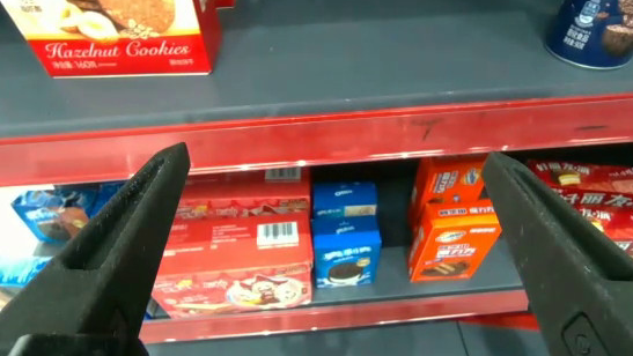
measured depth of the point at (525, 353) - 882 mm
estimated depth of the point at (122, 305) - 81 mm
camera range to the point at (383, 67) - 330 mm
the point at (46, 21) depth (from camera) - 290 mm
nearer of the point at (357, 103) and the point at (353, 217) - the point at (357, 103)
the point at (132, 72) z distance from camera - 325 mm
